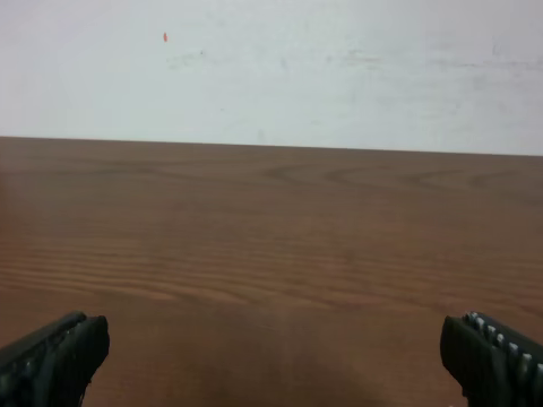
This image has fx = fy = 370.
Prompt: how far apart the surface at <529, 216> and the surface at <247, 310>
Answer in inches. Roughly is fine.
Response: around 15 in

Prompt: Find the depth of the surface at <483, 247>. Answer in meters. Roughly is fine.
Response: around 0.39 m

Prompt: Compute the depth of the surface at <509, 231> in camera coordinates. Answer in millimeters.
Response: around 419 mm

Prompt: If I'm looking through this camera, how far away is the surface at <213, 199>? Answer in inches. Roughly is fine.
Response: around 19 in

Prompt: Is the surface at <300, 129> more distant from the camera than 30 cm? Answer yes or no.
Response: yes

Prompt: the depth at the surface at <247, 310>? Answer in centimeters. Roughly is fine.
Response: around 32 cm

